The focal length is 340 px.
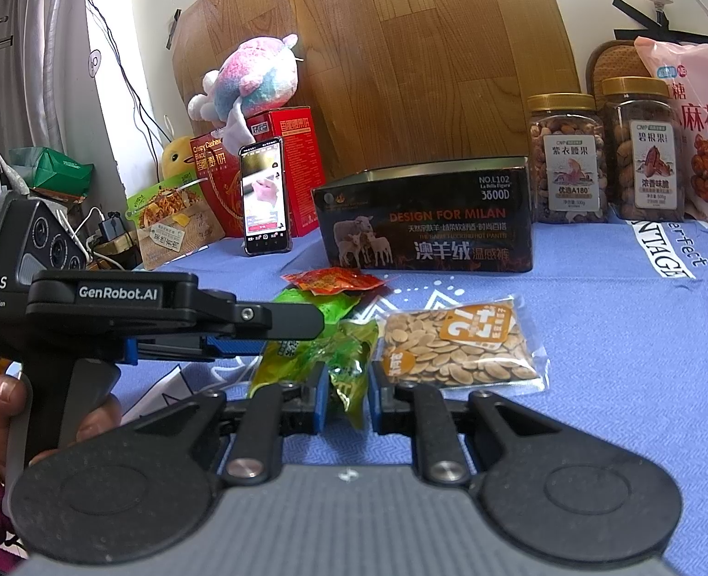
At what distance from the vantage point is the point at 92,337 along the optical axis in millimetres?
126

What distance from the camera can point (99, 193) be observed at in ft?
2.341

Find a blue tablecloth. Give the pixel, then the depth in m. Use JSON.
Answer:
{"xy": [608, 324], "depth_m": 0.166}

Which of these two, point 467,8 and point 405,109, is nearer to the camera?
point 467,8

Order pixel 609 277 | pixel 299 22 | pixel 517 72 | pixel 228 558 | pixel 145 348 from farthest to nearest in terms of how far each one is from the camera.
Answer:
1. pixel 299 22
2. pixel 517 72
3. pixel 609 277
4. pixel 145 348
5. pixel 228 558

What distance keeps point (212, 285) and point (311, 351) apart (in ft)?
0.886

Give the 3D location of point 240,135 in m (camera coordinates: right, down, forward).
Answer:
(-0.163, -0.220, 0.442)

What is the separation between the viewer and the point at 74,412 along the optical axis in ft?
0.364

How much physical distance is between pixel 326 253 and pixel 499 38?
1.231 ft

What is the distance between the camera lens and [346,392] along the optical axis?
0.138 m

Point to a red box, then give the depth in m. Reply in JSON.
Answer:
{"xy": [291, 144], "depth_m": 0.462}

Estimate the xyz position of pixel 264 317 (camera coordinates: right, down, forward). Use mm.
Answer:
(-38, 12, 142)

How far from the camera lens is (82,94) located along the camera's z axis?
577mm

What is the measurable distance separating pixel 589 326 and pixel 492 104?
360mm

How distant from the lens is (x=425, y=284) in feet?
0.882

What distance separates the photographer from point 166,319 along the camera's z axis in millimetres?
106

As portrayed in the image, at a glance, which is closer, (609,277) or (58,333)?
(58,333)

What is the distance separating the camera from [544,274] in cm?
24.2

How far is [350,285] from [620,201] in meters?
0.325
